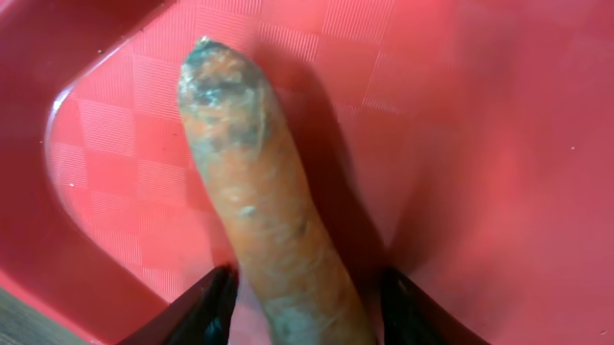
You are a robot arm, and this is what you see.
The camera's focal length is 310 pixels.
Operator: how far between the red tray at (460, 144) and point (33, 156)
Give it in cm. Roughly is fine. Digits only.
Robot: 10
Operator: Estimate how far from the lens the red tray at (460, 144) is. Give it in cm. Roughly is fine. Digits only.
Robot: 8
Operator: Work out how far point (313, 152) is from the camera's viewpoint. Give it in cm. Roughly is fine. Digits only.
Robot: 8
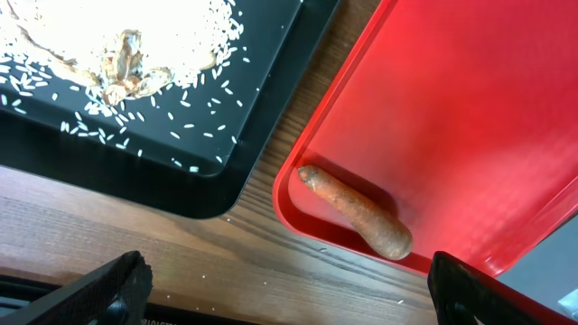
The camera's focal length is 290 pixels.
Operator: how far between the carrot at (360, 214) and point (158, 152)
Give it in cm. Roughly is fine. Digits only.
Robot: 16
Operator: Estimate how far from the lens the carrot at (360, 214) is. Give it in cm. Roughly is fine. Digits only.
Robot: 24
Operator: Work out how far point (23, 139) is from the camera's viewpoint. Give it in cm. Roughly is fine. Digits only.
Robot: 18
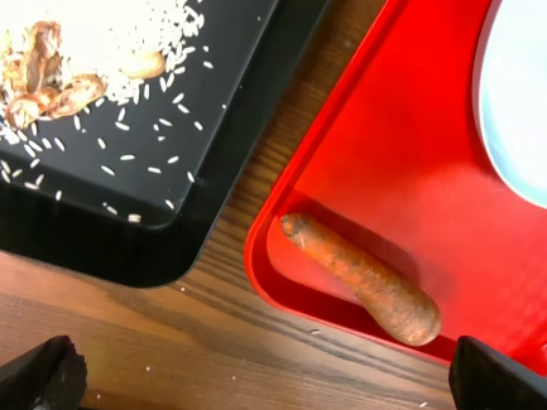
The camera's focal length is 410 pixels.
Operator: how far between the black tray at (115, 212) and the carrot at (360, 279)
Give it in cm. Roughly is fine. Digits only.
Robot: 14
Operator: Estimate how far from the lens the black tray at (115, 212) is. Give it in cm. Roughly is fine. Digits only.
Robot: 22
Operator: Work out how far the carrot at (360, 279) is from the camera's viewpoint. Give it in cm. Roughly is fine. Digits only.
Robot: 23
